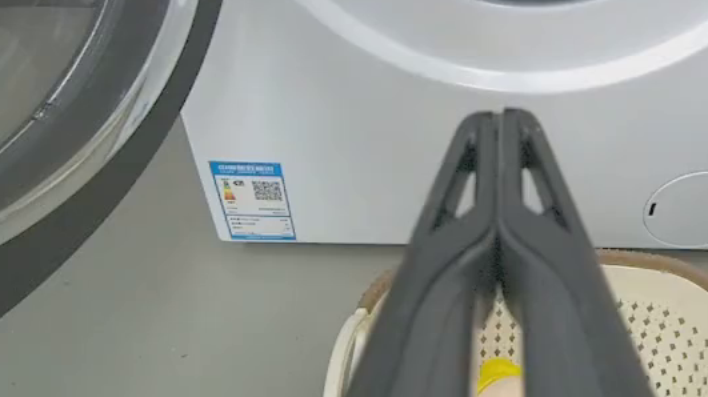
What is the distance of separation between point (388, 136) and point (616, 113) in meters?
0.208

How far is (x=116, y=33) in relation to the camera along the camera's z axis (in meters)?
0.386

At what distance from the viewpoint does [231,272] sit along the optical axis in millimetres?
751

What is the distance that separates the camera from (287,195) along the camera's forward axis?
2.224 ft

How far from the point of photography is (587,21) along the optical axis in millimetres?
501

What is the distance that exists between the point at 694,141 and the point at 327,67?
33.8 cm

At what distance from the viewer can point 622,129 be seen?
552 mm

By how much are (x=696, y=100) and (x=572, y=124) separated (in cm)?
11.2

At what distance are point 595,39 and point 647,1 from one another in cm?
5.4

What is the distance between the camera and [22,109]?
0.394m

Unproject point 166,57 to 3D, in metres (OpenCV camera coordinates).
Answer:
(-0.094, -0.072, 0.350)

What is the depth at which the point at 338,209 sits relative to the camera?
0.681 metres

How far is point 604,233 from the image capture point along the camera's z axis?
0.647 m

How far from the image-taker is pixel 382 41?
54.6 cm

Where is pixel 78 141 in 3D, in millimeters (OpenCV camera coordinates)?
(-130, -29, 347)

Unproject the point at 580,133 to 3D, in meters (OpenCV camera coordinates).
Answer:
(0.200, -0.055, 0.562)
